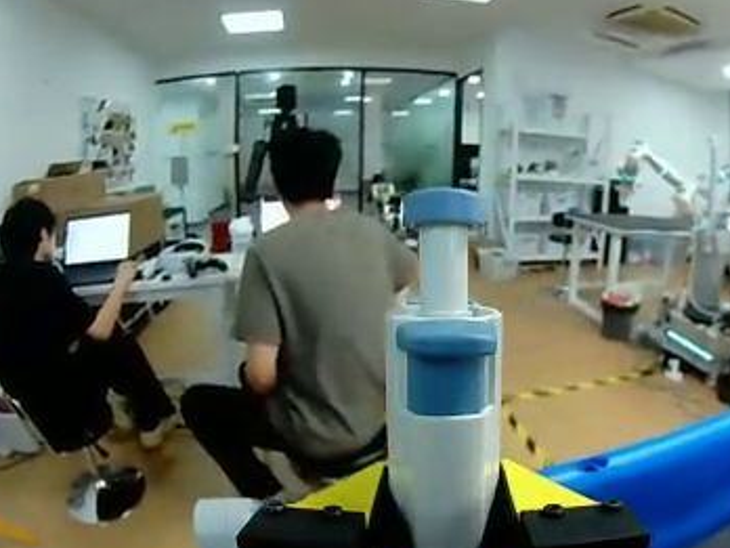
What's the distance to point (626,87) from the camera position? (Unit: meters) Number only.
4.21
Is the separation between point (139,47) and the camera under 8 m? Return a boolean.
True
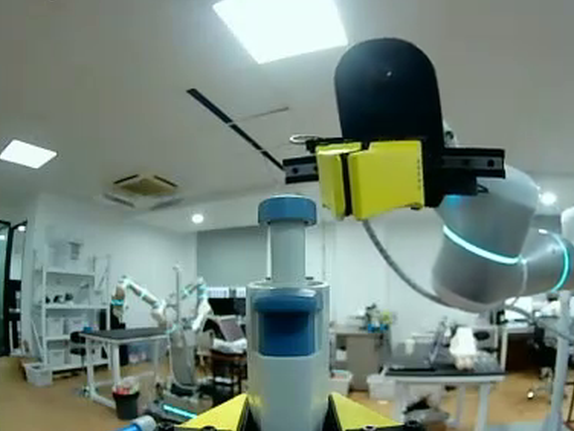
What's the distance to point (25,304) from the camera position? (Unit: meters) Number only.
3.36
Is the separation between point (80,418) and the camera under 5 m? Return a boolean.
True
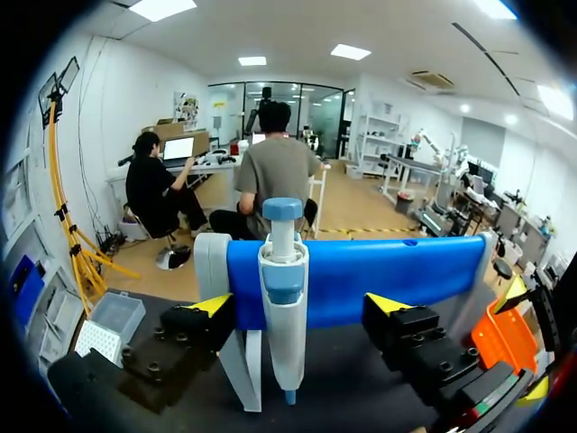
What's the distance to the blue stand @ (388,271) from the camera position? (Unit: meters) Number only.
0.12
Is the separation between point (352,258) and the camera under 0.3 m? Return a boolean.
True
